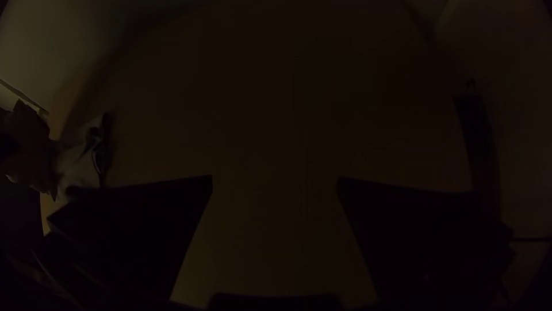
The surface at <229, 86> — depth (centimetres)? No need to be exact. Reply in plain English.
The z-distance from the camera to the surface at <229, 86> is 26 cm.

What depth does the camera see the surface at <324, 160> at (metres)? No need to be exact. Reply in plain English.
The range from the camera to the surface at <324, 160> is 0.21 m.

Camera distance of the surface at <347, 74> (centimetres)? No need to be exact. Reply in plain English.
From the lens, the surface at <347, 74> is about 24 cm away.

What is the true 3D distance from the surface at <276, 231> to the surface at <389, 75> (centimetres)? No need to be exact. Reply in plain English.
The direct distance between the surface at <276, 231> and the surface at <389, 75> works out to 25 cm.

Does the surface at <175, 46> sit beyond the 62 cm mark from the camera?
No.

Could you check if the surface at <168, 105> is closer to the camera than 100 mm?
No.

